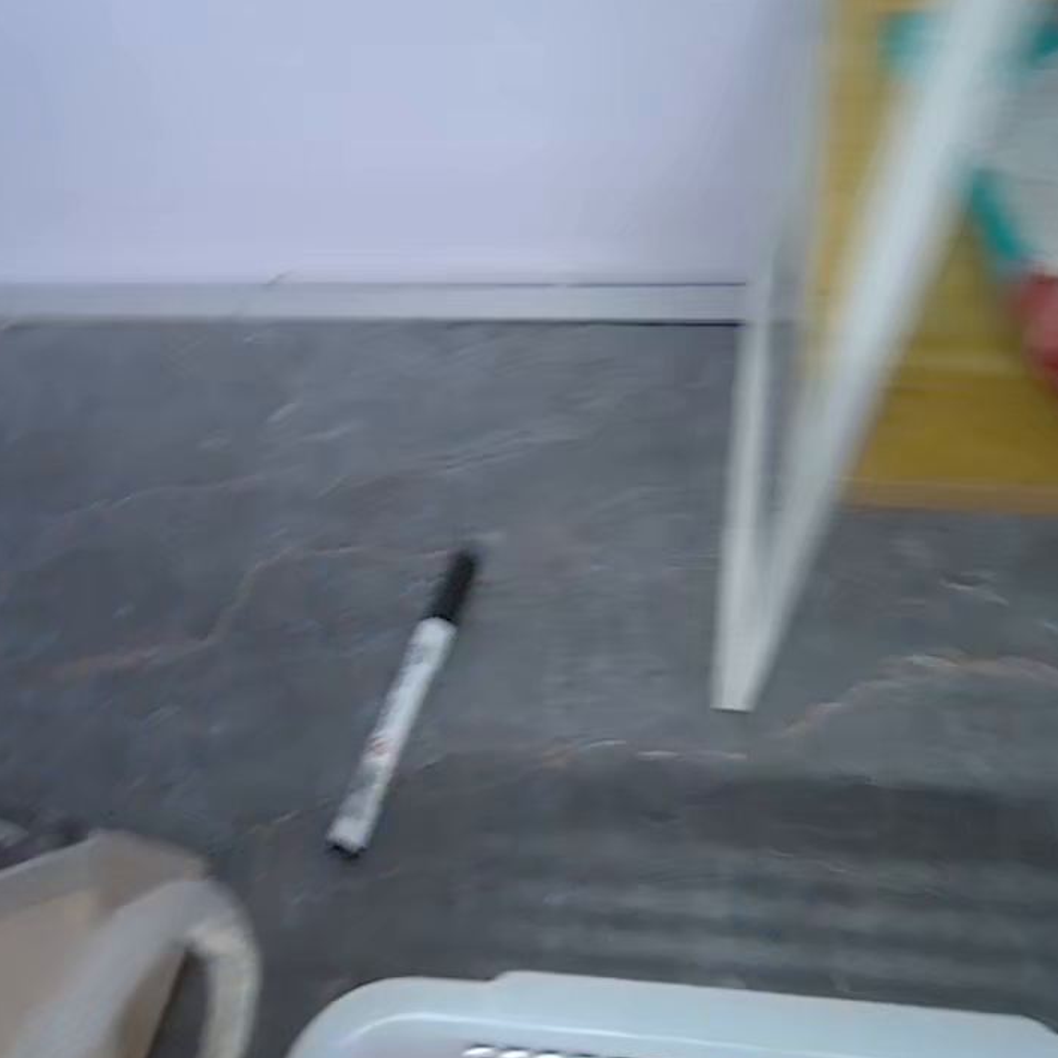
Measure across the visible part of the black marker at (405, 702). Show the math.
Actual span: about 14.0 cm
Edges: (341, 853), (473, 544)
Span in pixels = sqrt((473 - 341)^2 + (853 - 544)^2) = 336 px
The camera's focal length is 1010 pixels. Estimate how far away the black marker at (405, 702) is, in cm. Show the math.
Depth = focal length * actual span / span in pixels = 1010 * 14.0 / 336 = 42.1 cm
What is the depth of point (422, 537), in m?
0.467
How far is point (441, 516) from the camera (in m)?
0.469
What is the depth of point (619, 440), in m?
0.465
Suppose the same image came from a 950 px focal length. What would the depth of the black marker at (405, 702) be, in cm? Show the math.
Depth = focal length * actual span / span in pixels = 950 * 14.0 / 336 = 39.6 cm
